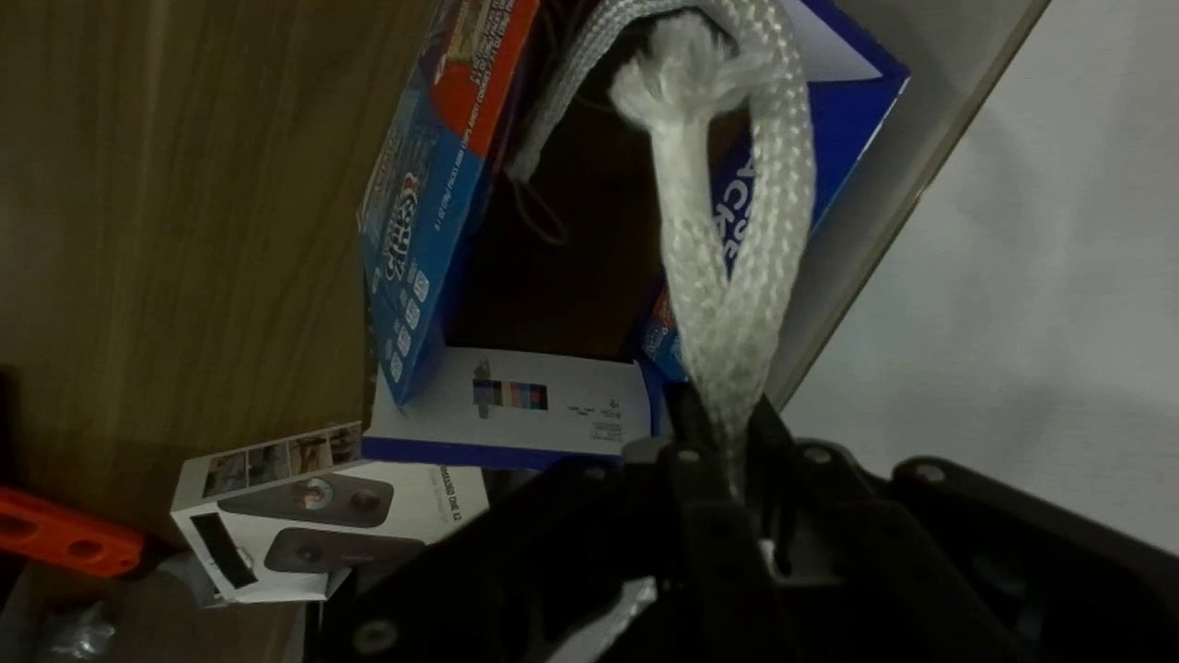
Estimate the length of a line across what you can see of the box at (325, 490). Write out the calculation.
Real span: about 13.4 cm
Endpoints: (312, 431), (345, 574)
Apparent span = sqrt((345 - 312)^2 + (574 - 431)^2) = 147 px
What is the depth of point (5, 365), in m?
0.477
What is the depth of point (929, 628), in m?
0.076
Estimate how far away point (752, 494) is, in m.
0.146
